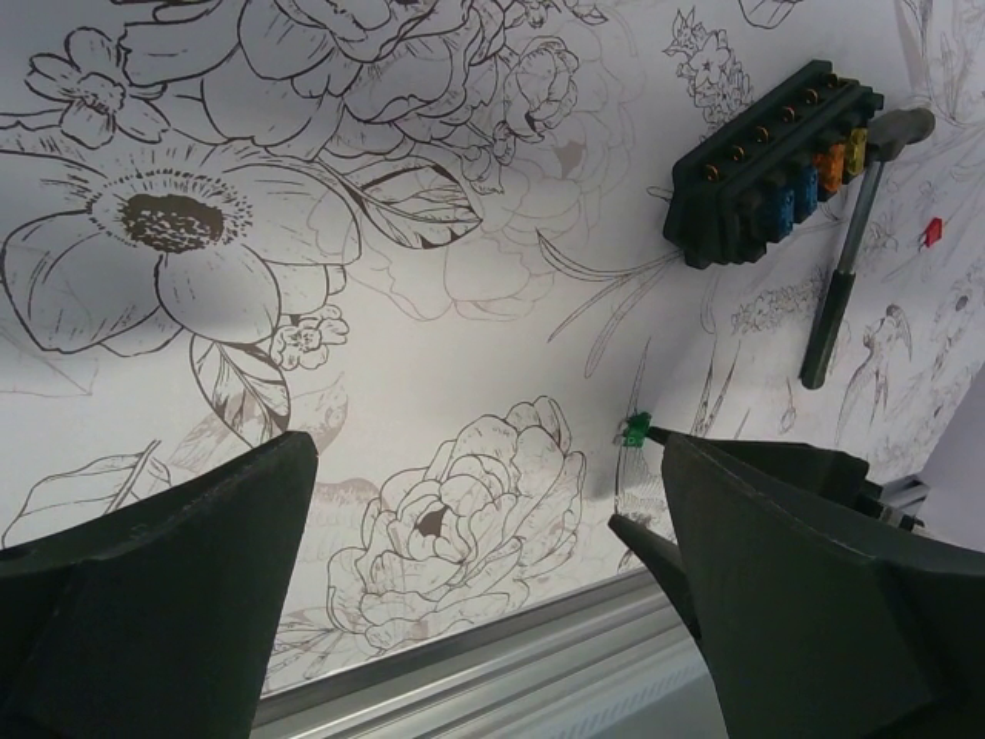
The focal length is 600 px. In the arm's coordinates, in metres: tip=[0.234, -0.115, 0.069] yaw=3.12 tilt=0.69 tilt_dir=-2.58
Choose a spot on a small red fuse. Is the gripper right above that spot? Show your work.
Small red fuse: pixel (934, 231)
Where the gripper would land: (360, 344)
Gap right in the picture ≈ 0.419 m
Gap up in the picture ≈ -0.033 m (measured in the arm's xy plane; from this camera angle, the point appears above the landing spot)
Picture right, in the arm's axes = (cos(yaw), sin(yaw)) = (cos(3.12), sin(3.12)) = (-1.000, 0.022)
Picture up, in the arm's axes = (-sin(yaw), cos(yaw)) = (-0.022, -1.000)
Move = gap right × picture right + gap up × picture up = 0.419 × (-1.000, 0.022) + (-0.033) × (-0.022, -1.000) = (-0.418, 0.042) m
New position = tip + move = (0.234, -0.115) + (-0.418, 0.042) = (-0.184, -0.073) m
Length of the move = √((-0.418)² + 0.042²) = 0.420 m
Lined up (within 0.02 m)? 0.420 ≥ 0.02, so no
